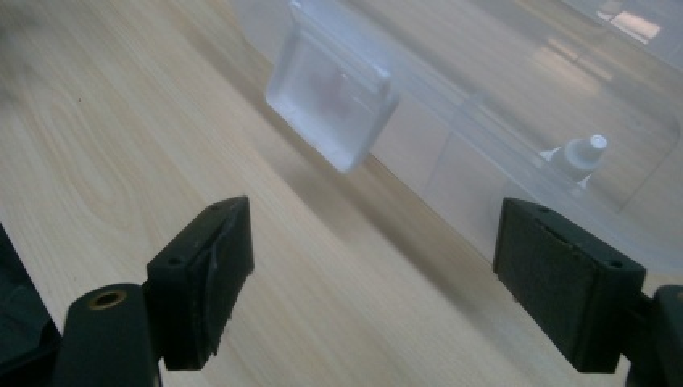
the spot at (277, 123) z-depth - 25 centimeters
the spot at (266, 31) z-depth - 27 centimeters
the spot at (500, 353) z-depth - 19 centimeters
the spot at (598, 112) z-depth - 25 centimeters
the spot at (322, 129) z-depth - 18 centimeters
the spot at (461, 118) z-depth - 14 centimeters
